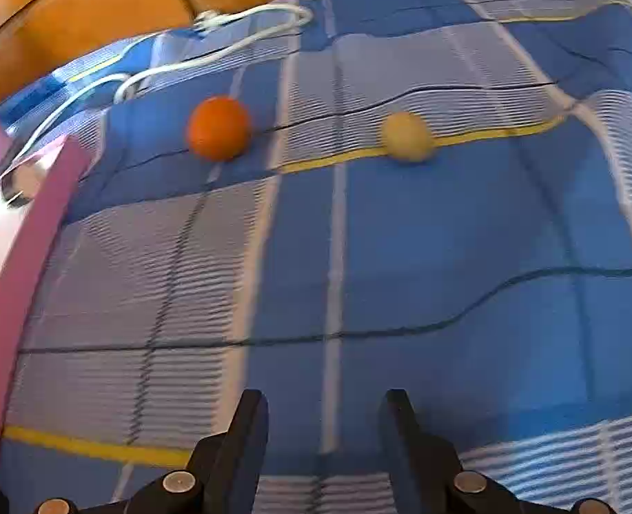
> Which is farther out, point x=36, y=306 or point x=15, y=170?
For point x=36, y=306 versus point x=15, y=170, the deeper object is point x=15, y=170.
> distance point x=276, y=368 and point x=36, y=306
distance from point x=276, y=368 to point x=36, y=306 is roughly 17.0 cm
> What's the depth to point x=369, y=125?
Relative to the camera, point x=369, y=125 sits at a depth of 23.2 cm.
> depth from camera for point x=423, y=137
The z-distance from the camera to point x=423, y=137 is 19.1 cm.
